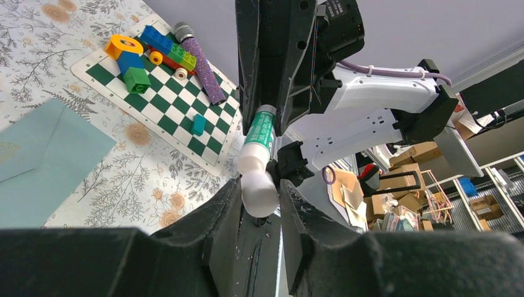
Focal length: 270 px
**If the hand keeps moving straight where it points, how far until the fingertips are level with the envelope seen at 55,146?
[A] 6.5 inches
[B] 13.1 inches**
A

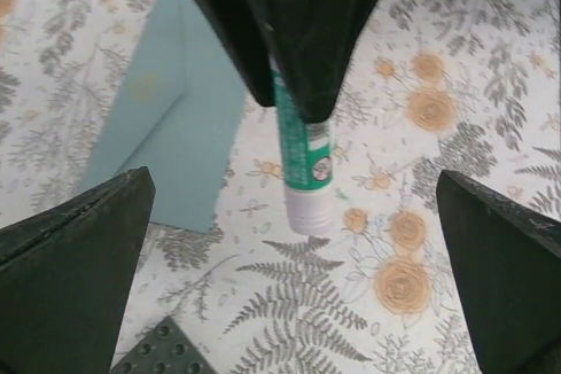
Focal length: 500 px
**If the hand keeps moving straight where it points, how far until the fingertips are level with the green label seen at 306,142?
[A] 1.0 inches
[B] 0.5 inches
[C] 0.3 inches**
A

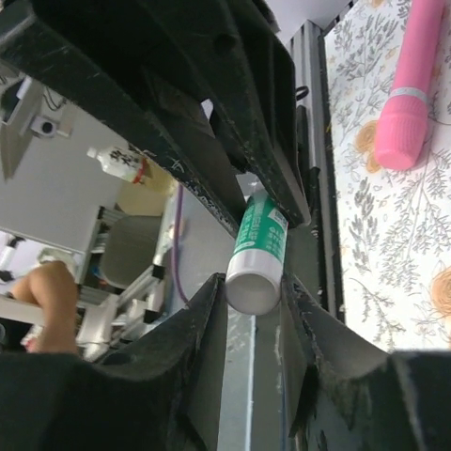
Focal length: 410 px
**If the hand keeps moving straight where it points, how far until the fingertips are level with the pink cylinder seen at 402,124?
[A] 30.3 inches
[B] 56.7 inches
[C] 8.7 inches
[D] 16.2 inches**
C

